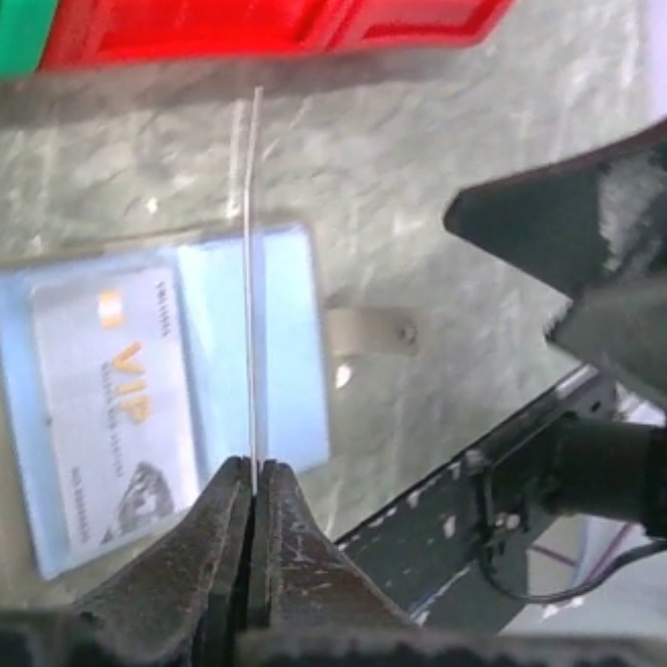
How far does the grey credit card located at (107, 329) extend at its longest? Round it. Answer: 9cm
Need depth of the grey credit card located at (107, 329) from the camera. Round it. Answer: 26cm
